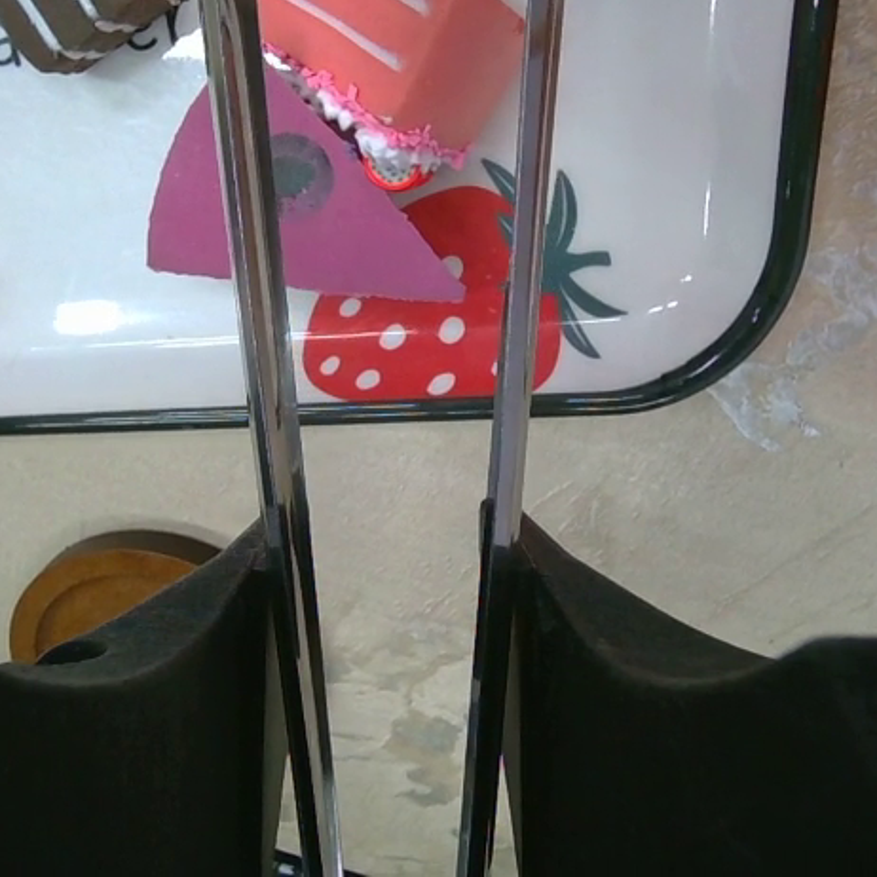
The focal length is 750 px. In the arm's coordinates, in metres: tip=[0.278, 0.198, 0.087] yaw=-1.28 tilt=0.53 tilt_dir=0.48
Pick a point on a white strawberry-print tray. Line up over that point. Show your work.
White strawberry-print tray: at (21, 169)
Going straight down, the gripper lands at: (420, 410)
Error right in the image ≈ -0.110 m
Error up in the image ≈ 0.063 m
Image right, in the arm's axes = (cos(yaw), sin(yaw)) = (cos(-1.28), sin(-1.28)) = (0.287, -0.958)
Image up, in the arm's axes = (-sin(yaw), cos(yaw)) = (0.958, 0.287)
Move = error right × image right + error up × image up = -0.110 × (0.287, -0.958) + 0.063 × (0.958, 0.287) = (0.029, 0.123) m
New position = tip + move = (0.278, 0.198) + (0.029, 0.123) = (0.307, 0.321) m
Distance to move = √(0.029² + 0.123²) = 0.126 m
Lined up before moving (within 0.02 m)? 0.126 ≥ 0.02, so no
